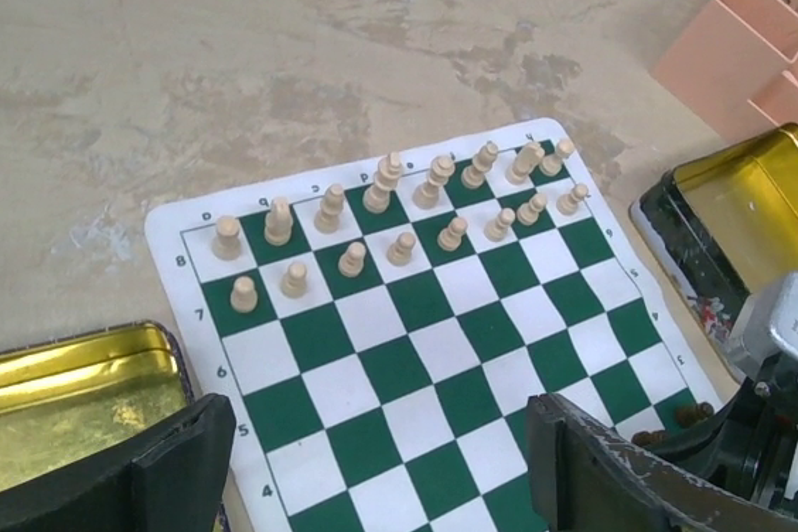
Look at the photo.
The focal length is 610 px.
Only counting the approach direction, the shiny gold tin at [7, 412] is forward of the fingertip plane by 0.088 meters.
